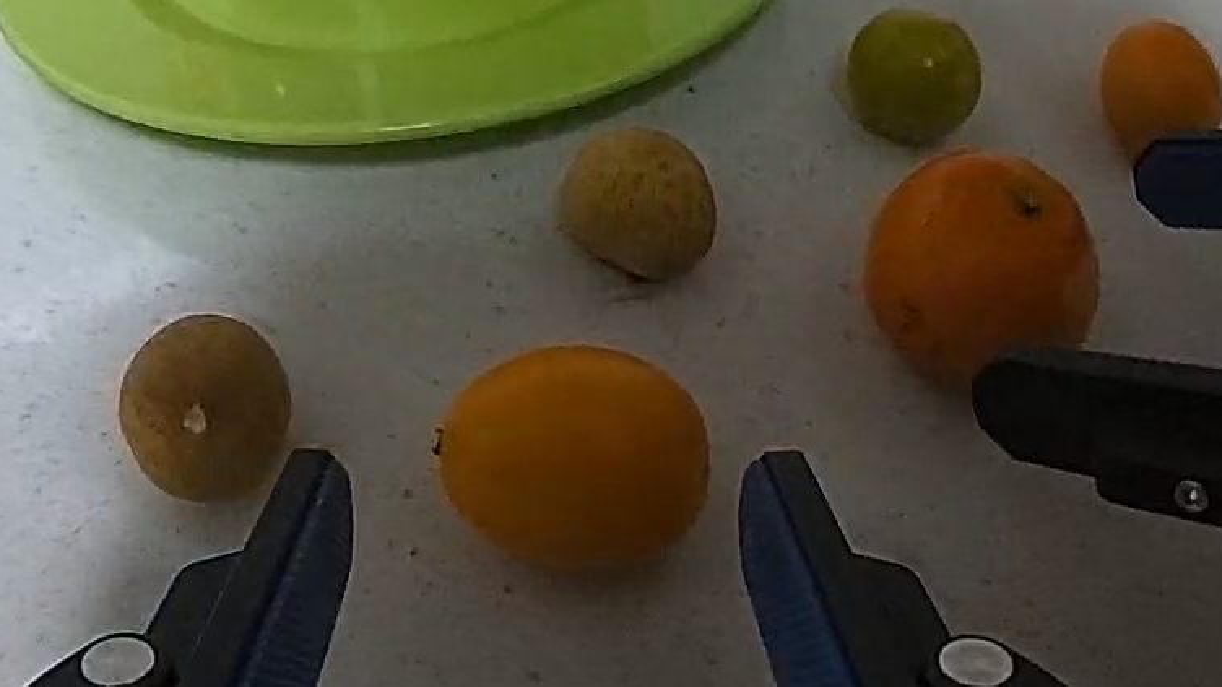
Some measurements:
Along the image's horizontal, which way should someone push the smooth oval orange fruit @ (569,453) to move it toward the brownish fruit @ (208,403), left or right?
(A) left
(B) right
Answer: A
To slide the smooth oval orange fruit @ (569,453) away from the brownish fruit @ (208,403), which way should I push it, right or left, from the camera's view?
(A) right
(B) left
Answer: A
